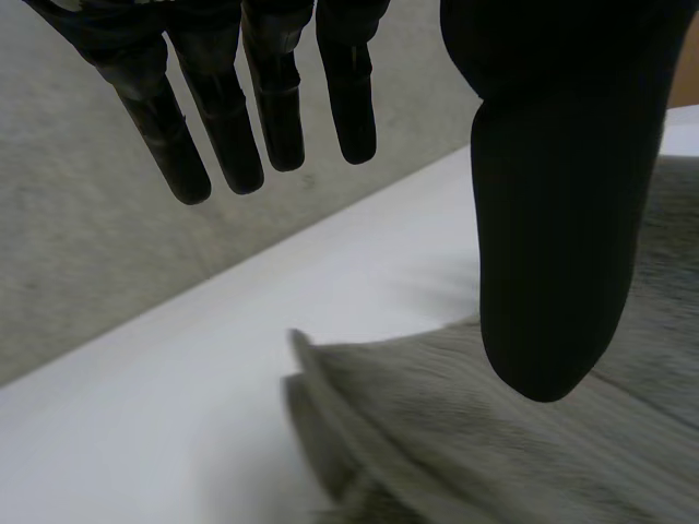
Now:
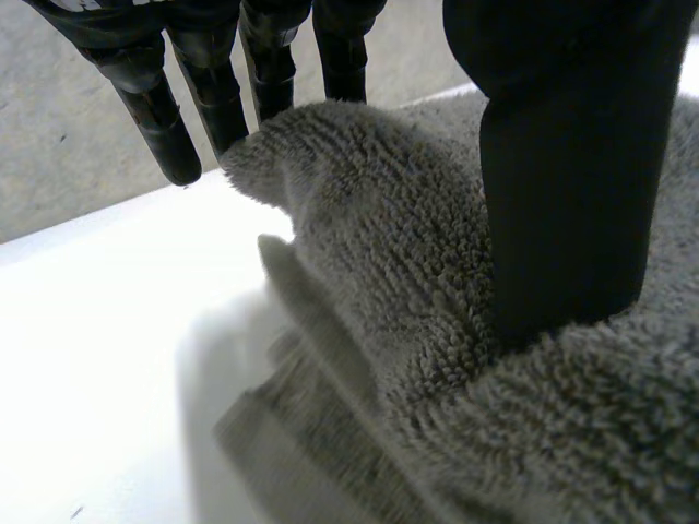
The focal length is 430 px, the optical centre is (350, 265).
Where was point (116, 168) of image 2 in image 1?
[88, 306]
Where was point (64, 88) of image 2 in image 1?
[31, 238]
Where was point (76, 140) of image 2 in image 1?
[45, 285]
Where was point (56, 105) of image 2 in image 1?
[23, 255]
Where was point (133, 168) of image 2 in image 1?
[106, 303]
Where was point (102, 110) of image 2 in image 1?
[70, 253]
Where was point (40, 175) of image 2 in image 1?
[8, 326]
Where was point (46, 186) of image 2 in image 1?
[14, 336]
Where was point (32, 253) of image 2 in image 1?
[8, 420]
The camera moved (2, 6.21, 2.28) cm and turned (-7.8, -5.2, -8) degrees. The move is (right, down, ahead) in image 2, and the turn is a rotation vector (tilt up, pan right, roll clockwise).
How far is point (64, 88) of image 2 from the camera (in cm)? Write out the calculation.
Match in image 1: (31, 238)
Lens distortion: small
Corrected for the turn = (31, 238) rotated by (7.8, 5.2, 8) degrees = (91, 142)
Parallax in y = 142 - 88 = 54 px
Pixels from centre = 142 - 265 = -123 px
Depth = (focal length * move down - pixels from centre * move ahead) / parallax = (430 * 6.21 - (-123) * 2.28) / 54 = (2670.3 - (-280.44)) / 54 = 2950.74 / 54 = 54.6 cm
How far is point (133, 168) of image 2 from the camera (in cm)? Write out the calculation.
Match in image 1: (106, 303)
Lens distortion: small
Corrected for the turn = (106, 303) rotated by (7.8, 5.2, 8) degrees = (156, 214)
Parallax in y = 214 - 168 = 46 px
Pixels from centre = 214 - 265 = -51 px
Depth = (focal length * move down - pixels from centre * move ahead) / parallax = (430 * 6.21 - (-51) * 2.28) / 46 = (2670.3 - (-116.28)) / 46 = 2786.58 / 46 = 60.6 cm
